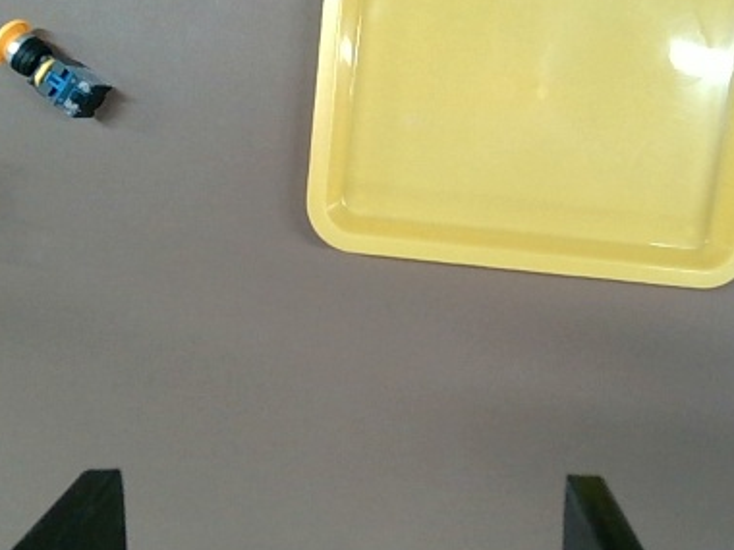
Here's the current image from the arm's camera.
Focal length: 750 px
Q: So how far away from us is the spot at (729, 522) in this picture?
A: 60.4 cm
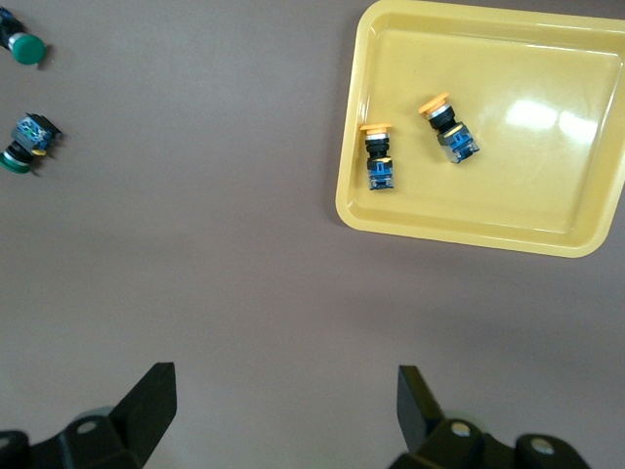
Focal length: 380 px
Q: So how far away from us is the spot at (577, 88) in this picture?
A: 44.5 cm
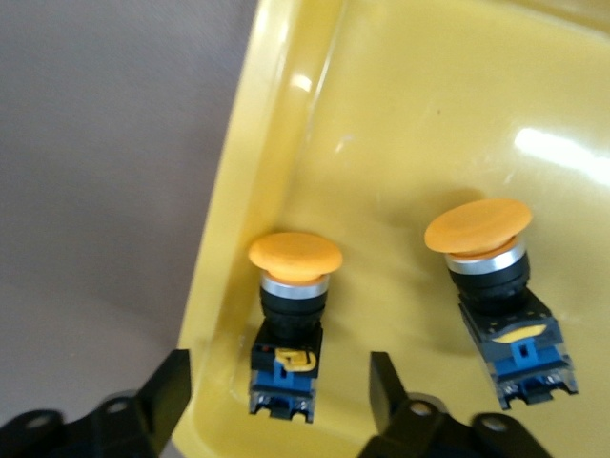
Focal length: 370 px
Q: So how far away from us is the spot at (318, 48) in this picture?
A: 14.3 cm
